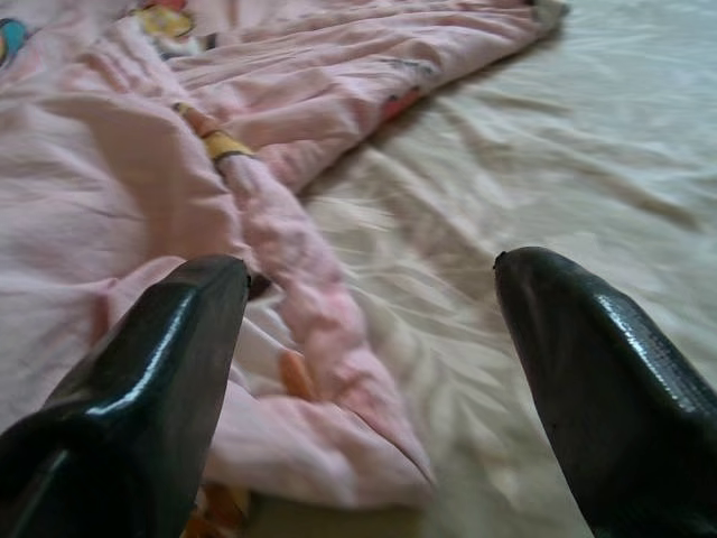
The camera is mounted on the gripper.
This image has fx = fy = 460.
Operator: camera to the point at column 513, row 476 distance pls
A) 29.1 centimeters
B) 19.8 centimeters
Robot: B) 19.8 centimeters
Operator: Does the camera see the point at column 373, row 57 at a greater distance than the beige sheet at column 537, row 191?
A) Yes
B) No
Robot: A) Yes
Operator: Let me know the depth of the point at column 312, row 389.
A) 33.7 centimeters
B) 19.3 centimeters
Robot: B) 19.3 centimeters
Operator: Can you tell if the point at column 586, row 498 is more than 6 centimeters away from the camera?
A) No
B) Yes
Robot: B) Yes
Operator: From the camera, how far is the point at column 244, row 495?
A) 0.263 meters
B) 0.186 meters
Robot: B) 0.186 meters
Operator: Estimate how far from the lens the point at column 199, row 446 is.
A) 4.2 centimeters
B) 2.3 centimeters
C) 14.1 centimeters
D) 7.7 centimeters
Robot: D) 7.7 centimeters
